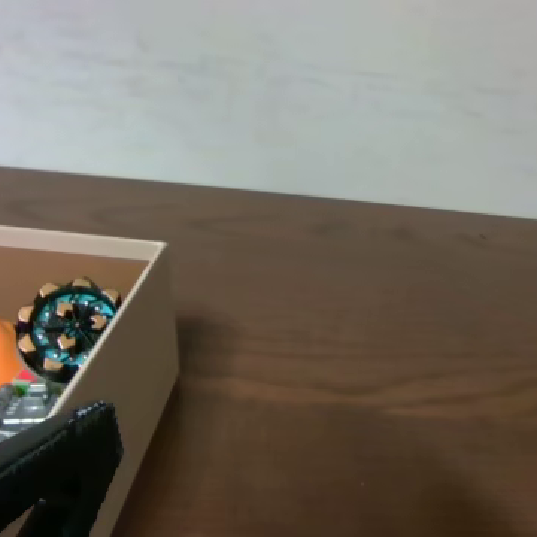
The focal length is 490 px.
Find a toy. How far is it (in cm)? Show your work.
Pixel: (64, 321)
Edge pixels: (31, 368), (89, 279)
Size in the image = sqrt((89 - 31)**2 + (368 - 279)**2) = 106 px
Real size ~ 4.8 cm
Depth = focal length * real size / size in the image = 490 * 4.8 / 106 = 22.2 cm
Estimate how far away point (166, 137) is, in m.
0.579
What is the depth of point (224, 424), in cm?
29.6
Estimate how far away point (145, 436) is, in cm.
26.3
